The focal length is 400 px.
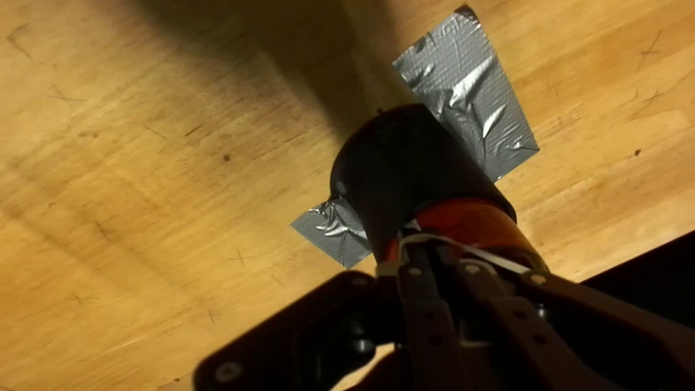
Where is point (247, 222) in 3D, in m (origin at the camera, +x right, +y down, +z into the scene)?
(-0.067, 0.016, 0.262)

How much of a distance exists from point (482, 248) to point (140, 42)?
0.178m

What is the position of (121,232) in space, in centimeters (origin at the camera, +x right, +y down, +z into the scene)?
(-14.1, 2.2, 24.6)

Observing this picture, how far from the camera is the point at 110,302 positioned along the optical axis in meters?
0.280

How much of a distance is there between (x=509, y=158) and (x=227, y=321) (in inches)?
9.83

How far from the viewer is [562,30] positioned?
22.6 centimetres

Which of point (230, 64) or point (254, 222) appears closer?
point (230, 64)

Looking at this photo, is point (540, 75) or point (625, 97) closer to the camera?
point (540, 75)

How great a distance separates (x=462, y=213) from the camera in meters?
0.182

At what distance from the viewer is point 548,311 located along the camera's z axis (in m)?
0.112

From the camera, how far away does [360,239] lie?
29.5 cm

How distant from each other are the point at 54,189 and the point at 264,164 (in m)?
0.113

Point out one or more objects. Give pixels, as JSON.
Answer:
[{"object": "pale rubber band", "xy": [496, 259]}]

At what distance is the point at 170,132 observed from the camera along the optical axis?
0.212 metres

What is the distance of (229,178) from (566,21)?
0.696ft

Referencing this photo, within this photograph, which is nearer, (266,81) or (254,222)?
(266,81)

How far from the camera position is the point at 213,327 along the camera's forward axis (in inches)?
12.69

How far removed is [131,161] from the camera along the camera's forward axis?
0.217 meters
